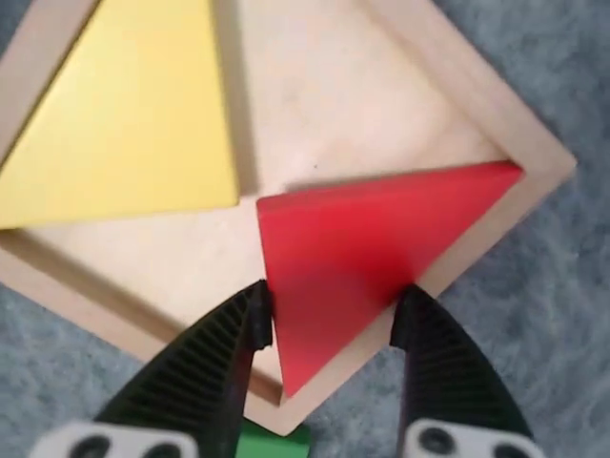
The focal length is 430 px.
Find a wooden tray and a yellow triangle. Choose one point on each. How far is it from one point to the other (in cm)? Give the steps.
Wooden tray: at (346, 90), depth ≈ 10.2 cm
Yellow triangle: at (126, 135), depth ≈ 10.1 cm
Difference in the image plane ≈ 5.3 cm
Depth difference = 10.2 − 10.1 = 0.1 cm
Distance = √(difference in the image plane² + depth difference²) = √(5.3² + 0.1²) = 5.3 cm
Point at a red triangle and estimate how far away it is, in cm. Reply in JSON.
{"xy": [344, 247], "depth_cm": 11.2}
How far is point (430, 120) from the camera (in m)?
0.11
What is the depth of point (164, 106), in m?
0.10
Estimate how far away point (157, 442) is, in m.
0.07
